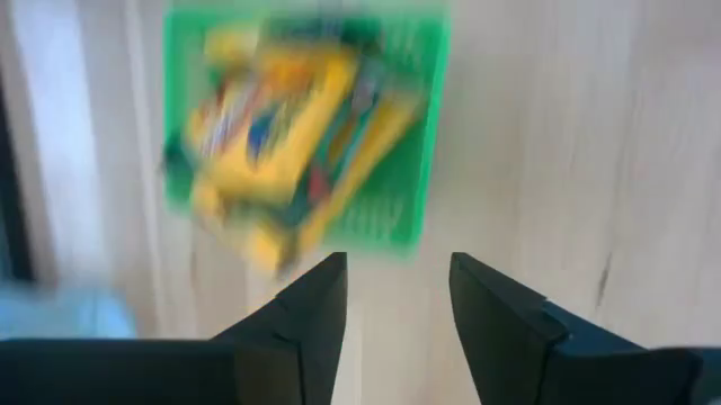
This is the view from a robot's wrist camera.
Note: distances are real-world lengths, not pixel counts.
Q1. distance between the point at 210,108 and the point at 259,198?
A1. Approximately 63 millimetres.

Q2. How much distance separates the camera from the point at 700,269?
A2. Approximately 190 millimetres.

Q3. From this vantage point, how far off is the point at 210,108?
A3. Approximately 181 millimetres.

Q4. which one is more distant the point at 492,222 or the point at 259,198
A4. The point at 492,222.

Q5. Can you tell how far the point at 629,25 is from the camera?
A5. Approximately 181 millimetres.

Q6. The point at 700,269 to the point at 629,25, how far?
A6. Approximately 132 millimetres.

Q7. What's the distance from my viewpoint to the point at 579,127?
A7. Approximately 196 millimetres.

